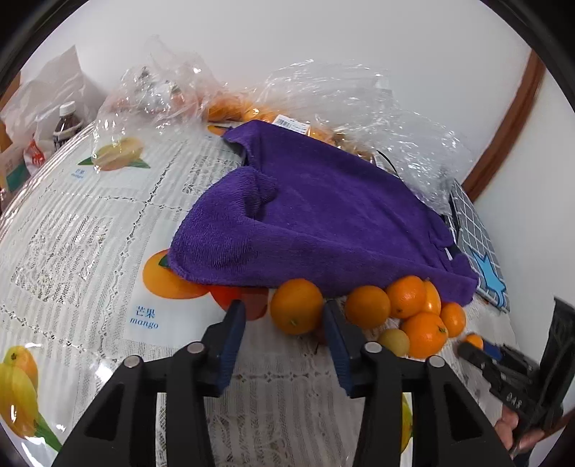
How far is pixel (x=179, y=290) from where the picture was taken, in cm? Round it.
12 centimetres.
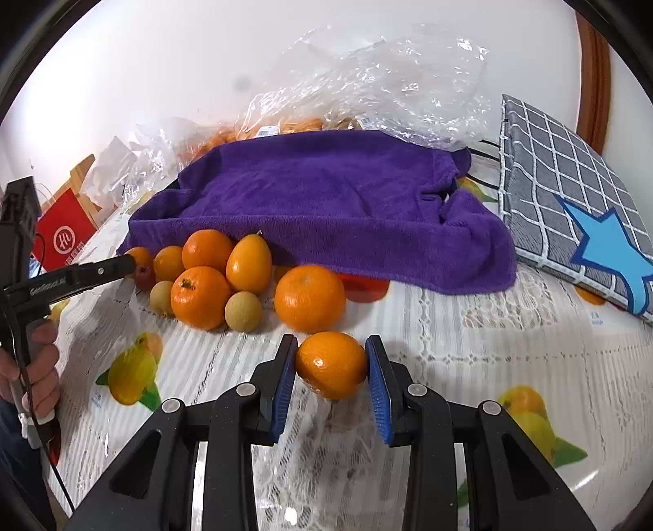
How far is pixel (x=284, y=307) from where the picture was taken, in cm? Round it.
13 centimetres.
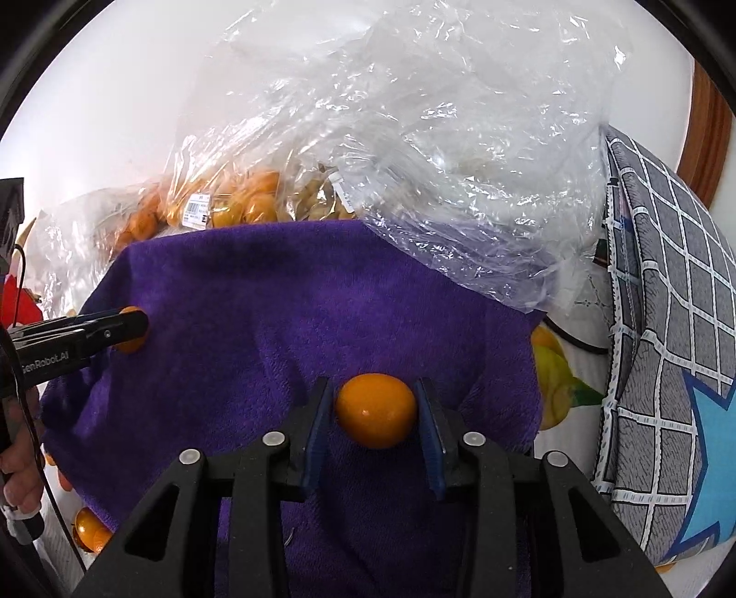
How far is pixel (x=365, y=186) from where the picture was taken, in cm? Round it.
17 centimetres.
